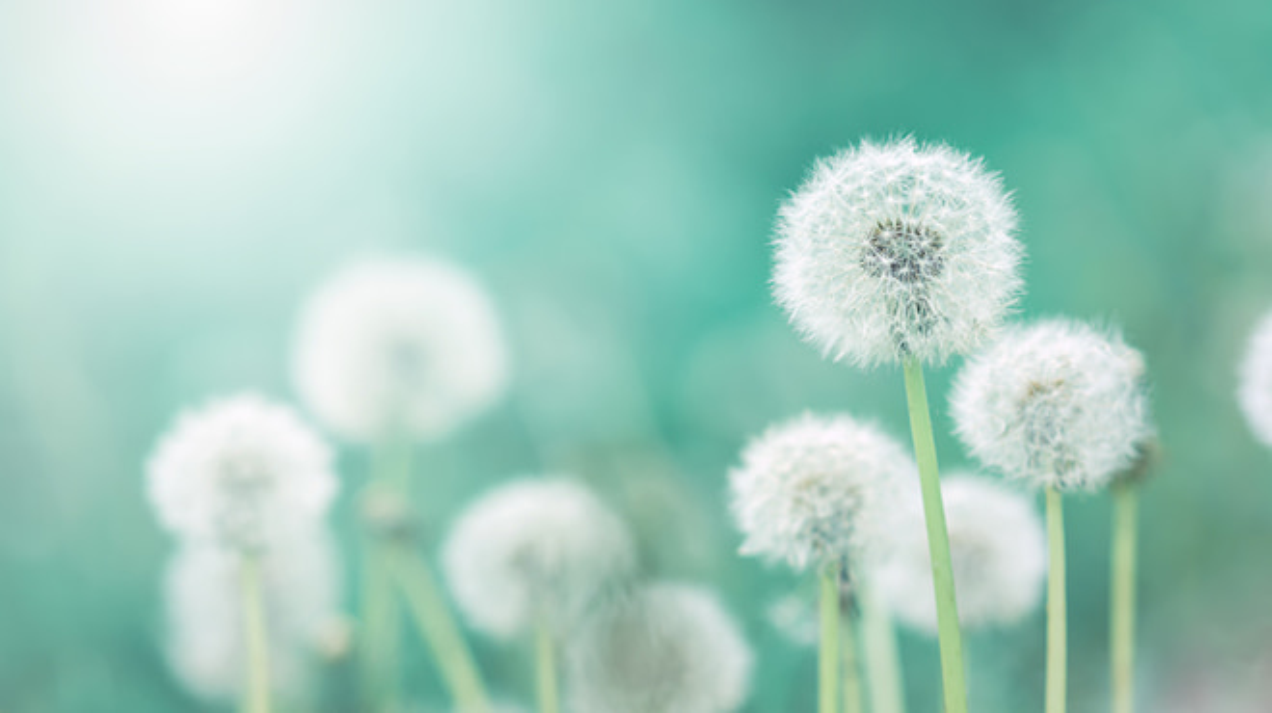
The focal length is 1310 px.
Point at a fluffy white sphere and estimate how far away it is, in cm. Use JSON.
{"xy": [897, 253], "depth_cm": 24.0}
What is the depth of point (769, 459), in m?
0.263
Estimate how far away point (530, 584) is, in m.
0.326
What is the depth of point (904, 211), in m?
0.244
